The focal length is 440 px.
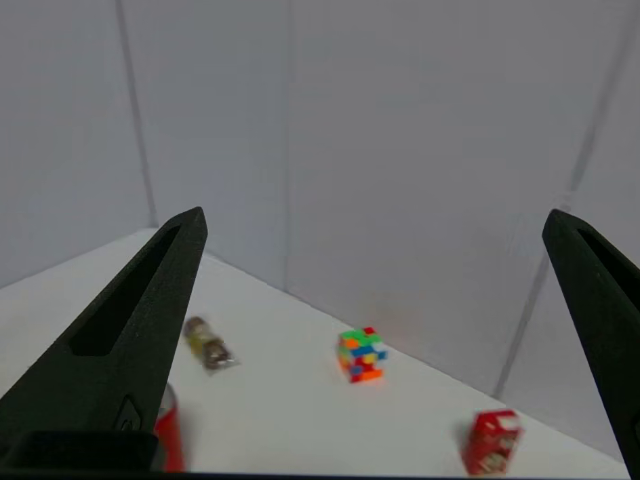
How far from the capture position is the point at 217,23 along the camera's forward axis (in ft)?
2.309

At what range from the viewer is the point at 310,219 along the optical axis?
2.463ft

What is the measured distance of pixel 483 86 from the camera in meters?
0.505

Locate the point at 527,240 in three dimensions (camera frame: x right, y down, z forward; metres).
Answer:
(0.260, 0.001, 0.542)

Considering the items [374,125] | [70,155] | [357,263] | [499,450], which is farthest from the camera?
[70,155]

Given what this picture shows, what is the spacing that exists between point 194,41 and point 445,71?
44.7 cm

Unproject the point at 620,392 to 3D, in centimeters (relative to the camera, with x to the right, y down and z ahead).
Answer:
(6.2, 3.1, 8.7)

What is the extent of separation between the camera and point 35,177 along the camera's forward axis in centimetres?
80.7

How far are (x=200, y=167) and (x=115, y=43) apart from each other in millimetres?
269

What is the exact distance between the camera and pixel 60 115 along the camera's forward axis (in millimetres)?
803

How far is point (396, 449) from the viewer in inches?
22.92

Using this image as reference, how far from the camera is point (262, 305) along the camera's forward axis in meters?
0.842

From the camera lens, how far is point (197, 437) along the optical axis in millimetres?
585

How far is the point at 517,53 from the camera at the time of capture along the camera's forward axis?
0.471 meters

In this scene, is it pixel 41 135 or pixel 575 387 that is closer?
pixel 575 387

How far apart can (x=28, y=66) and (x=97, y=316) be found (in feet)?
2.730

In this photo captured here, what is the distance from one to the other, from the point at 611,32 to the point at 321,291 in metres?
0.565

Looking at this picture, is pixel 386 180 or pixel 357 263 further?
pixel 357 263

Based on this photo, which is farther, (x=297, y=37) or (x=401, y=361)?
(x=401, y=361)

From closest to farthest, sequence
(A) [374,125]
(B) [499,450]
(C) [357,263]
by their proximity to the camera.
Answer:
(B) [499,450]
(A) [374,125]
(C) [357,263]

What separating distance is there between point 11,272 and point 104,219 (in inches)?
7.53

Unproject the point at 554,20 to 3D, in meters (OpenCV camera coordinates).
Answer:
(0.239, -0.223, 0.439)

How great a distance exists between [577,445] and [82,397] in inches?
28.22
